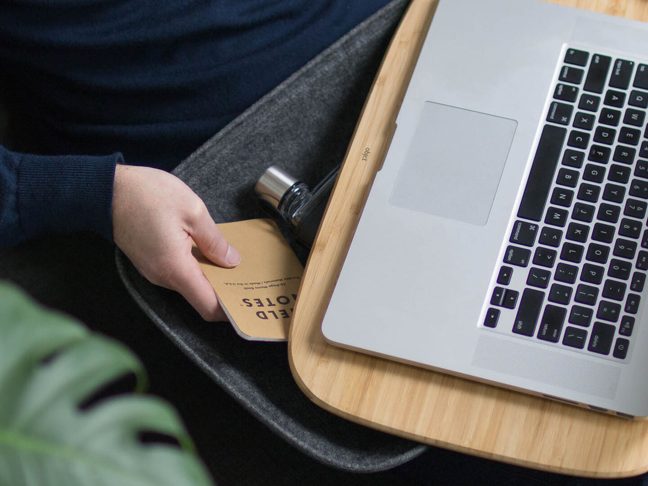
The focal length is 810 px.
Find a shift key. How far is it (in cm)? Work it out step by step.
Position in the image: (528, 312)
Edge pixels: (521, 333), (535, 290)
Size in the image = sqrt((535 - 521)^2 + (333 - 290)^2) = 45 px
Physical size: about 4.2 cm
Distance from the camera = focal length * physical size / size in the image = 810 * 4.2 / 45 = 75.6 cm
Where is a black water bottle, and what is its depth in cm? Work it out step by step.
Position in the image: (296, 200)
Edge pixels: (262, 174), (321, 219)
Size in the image = sqrt((321 - 262)^2 + (219 - 174)^2) = 74 px
Physical size: about 8.1 cm
Distance from the camera = focal length * physical size / size in the image = 810 * 8.1 / 74 = 88.7 cm
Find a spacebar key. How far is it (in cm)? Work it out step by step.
Position in the image: (542, 173)
Edge pixels: (528, 219), (556, 126)
Size in the image = sqrt((556 - 528)^2 + (219 - 126)^2) = 97 px
Physical size: about 9.4 cm
Distance from the camera = focal length * physical size / size in the image = 810 * 9.4 / 97 = 78.5 cm
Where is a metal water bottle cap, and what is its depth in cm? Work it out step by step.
Position in the image: (274, 185)
Edge pixels: (260, 197), (287, 173)
Size in the image = sqrt((287 - 260)^2 + (197 - 173)^2) = 36 px
Physical size: about 4.0 cm
Distance from the camera = focal length * physical size / size in the image = 810 * 4.0 / 36 = 90.0 cm
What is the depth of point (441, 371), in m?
0.744
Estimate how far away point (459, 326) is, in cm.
74.4
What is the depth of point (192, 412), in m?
1.096
